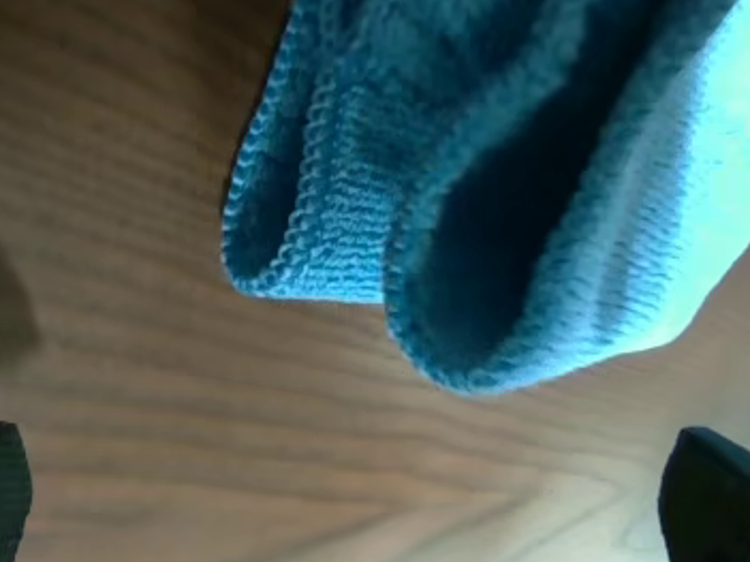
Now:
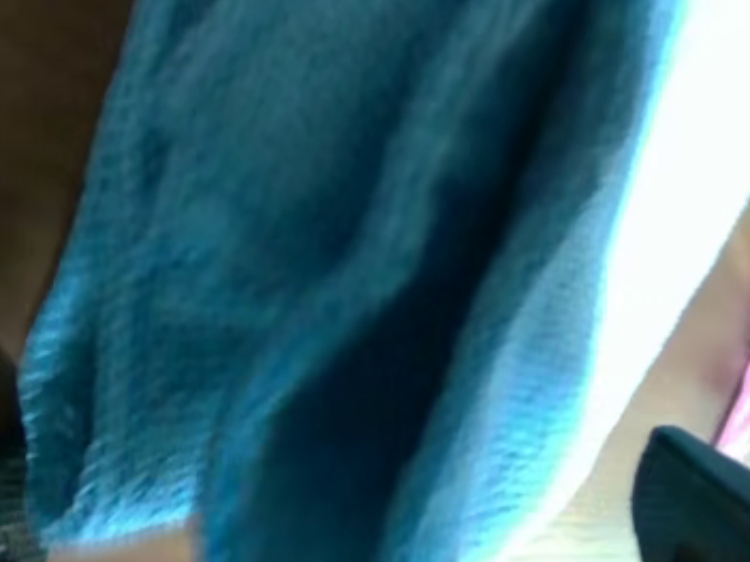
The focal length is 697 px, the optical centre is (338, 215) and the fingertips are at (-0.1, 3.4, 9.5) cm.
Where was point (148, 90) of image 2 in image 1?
out of view
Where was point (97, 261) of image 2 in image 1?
[293, 85]
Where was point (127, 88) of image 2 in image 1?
out of view
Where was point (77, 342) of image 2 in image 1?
[272, 156]
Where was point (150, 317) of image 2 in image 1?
[342, 116]
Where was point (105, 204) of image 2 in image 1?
[305, 35]
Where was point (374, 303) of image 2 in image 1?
[534, 102]
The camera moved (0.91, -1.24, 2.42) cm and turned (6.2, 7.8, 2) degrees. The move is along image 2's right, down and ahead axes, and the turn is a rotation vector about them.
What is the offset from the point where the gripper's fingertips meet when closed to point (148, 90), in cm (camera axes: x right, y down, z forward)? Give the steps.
In image 1: out of view, so can't triangulate
Depth ≈ 7.5 cm
Right of the camera = (x − centre x) × depth / focal length = (148 − 338) × 7.5 / 697 = -2.0 cm
Down from the camera = (y − centre y) × depth / focal length = (90 − 215) × 7.5 / 697 = -1.3 cm
From the fingertips = (right, down, depth) − fingertips = (-2.0, -1.3, 7.5) − (-0.1, 3.4, 9.5) = (-1.9, -4.7, -2.0) cm
Between the fingers? no
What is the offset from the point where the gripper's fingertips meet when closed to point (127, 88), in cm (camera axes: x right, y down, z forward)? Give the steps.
In image 1: out of view, so can't triangulate
Depth ≈ 7.9 cm
Right of the camera = (x − centre x) × depth / focal length = (127 − 338) × 7.9 / 697 = -2.4 cm
Down from the camera = (y − centre y) × depth / focal length = (88 − 215) × 7.9 / 697 = -1.4 cm
From the fingertips = (right, down, depth) − fingertips = (-2.4, -1.4, 7.9) − (-0.1, 3.4, 9.5) = (-2.3, -4.8, -1.6) cm
Between the fingers? no
